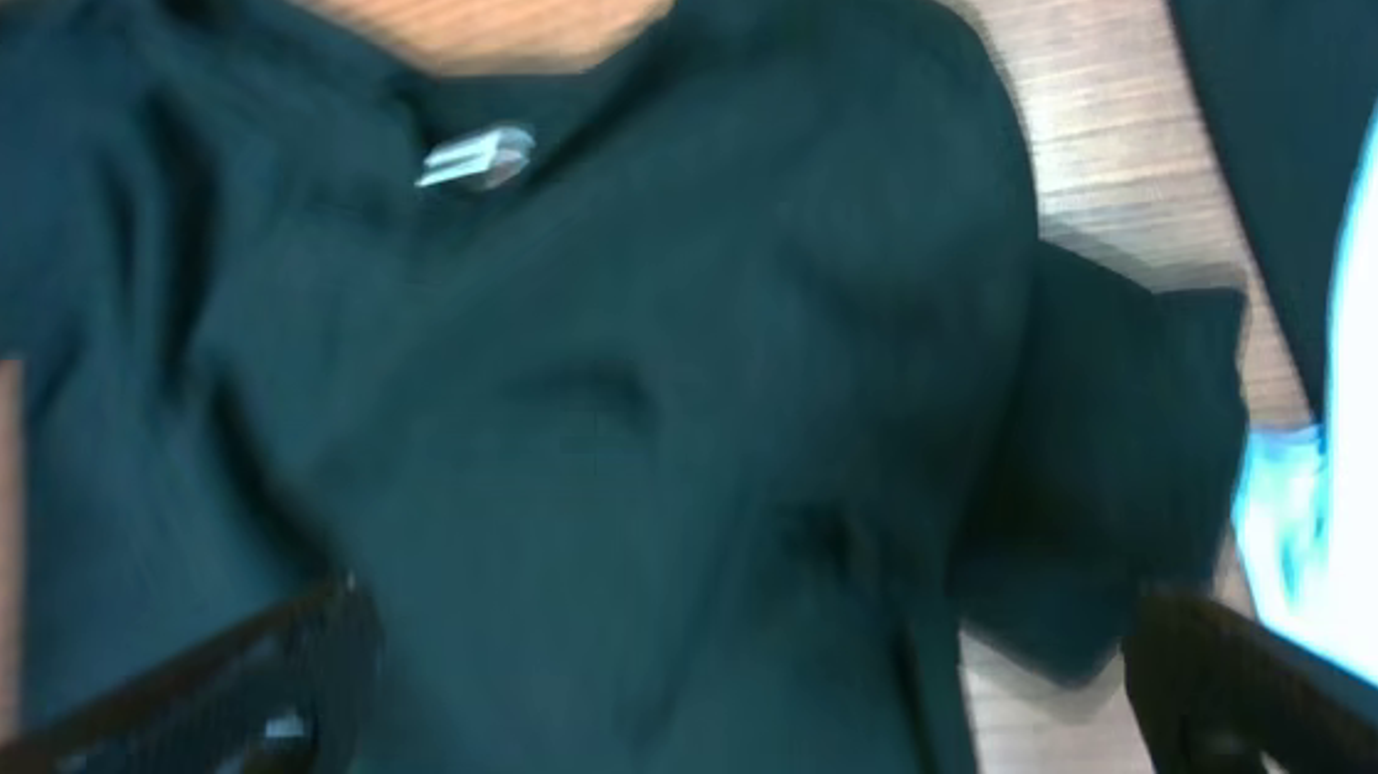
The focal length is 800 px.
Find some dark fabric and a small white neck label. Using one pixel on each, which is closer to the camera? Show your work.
Dark fabric: pixel (1098, 511), depth ≈ 24.1 cm
Small white neck label: pixel (479, 158), depth ≈ 29.5 cm
Compare the depths: 24.1 < 29.5
Answer: dark fabric
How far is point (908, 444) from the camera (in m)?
0.252
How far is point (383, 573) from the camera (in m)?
0.303
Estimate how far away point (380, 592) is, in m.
0.303
